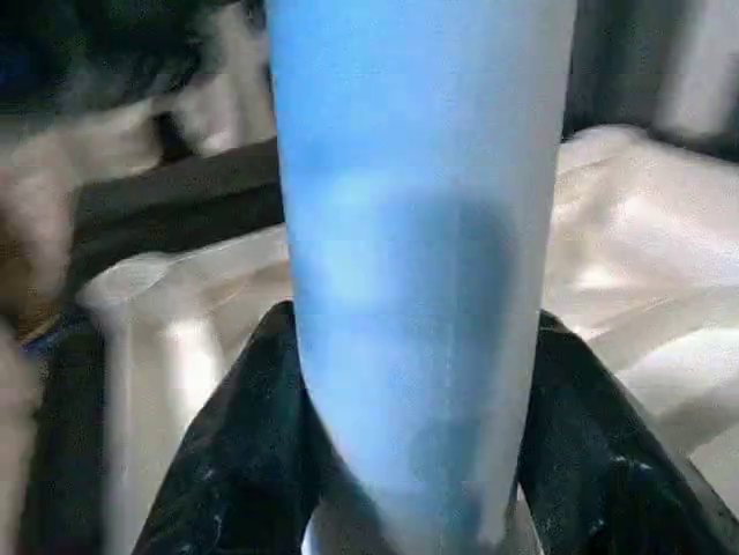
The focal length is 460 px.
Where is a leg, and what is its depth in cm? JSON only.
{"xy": [415, 230], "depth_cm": 6.1}
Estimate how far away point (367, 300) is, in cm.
6.6
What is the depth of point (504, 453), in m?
0.08
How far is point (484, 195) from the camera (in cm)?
6.0
